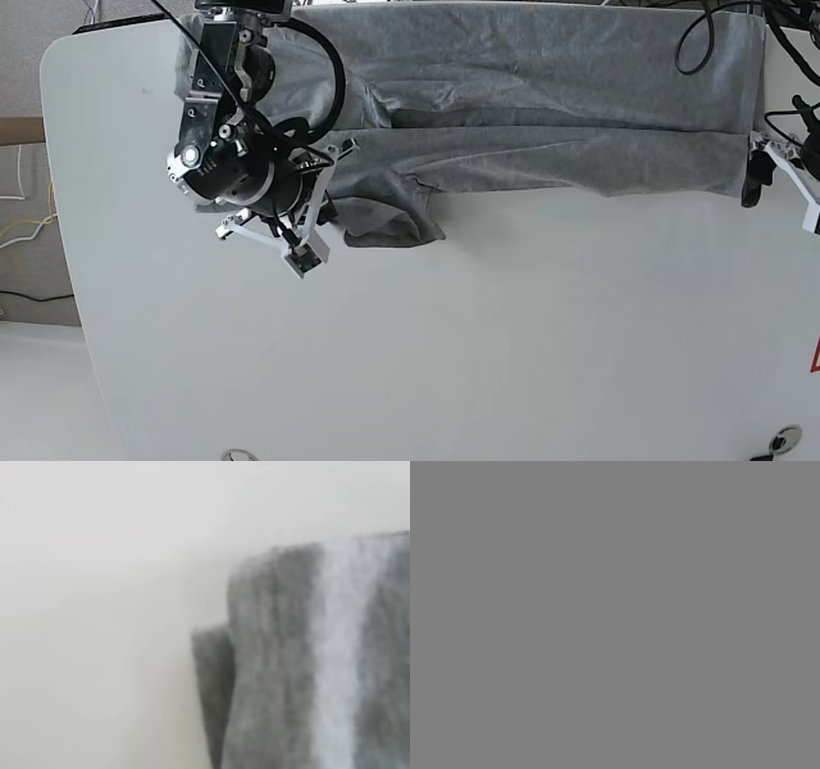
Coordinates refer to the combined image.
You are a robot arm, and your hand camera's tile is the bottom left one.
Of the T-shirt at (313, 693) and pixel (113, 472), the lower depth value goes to the T-shirt at (313, 693).
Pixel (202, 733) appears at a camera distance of 0.199m.
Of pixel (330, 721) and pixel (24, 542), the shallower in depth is pixel (330, 721).
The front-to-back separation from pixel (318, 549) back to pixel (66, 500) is 0.052m.
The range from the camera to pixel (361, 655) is 0.170m.
